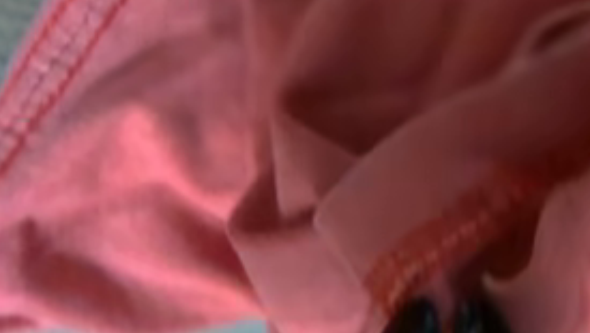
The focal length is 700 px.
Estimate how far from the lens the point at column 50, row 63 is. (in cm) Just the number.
14.4
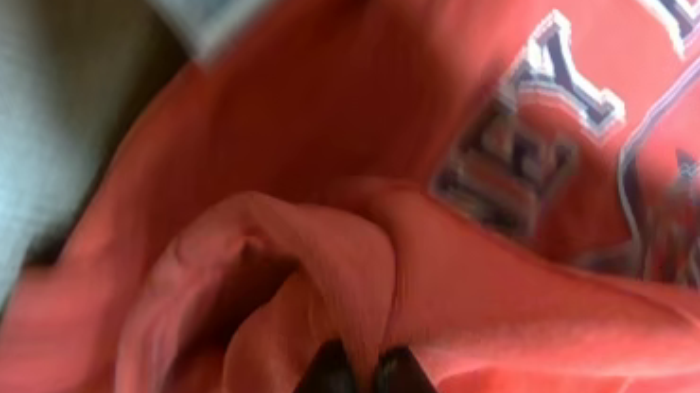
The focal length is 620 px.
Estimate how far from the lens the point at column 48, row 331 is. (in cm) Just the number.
14.2
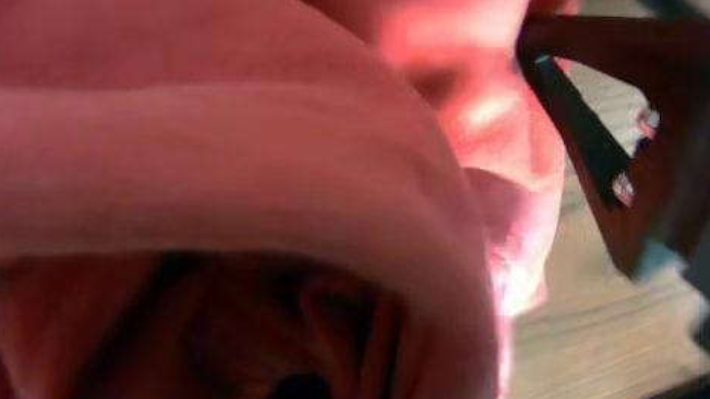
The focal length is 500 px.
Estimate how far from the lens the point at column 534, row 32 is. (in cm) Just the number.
13.8
